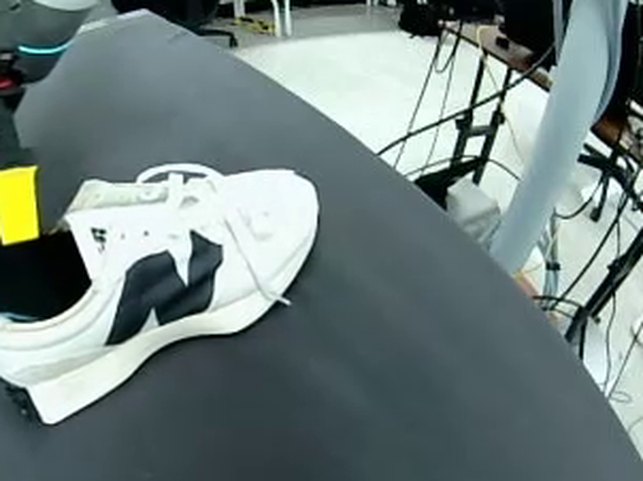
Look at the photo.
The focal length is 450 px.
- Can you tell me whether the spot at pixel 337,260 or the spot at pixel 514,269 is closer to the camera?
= spot at pixel 337,260
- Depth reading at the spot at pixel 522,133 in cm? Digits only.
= 234.4
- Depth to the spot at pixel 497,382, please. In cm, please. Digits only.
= 32.4
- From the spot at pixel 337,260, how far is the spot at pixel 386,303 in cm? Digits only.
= 5.8
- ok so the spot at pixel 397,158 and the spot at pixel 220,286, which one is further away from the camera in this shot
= spot at pixel 397,158
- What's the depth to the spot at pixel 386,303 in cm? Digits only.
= 36.4
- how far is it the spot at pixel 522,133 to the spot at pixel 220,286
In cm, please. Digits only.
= 248.2
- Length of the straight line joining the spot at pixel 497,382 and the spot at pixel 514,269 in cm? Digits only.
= 67.0
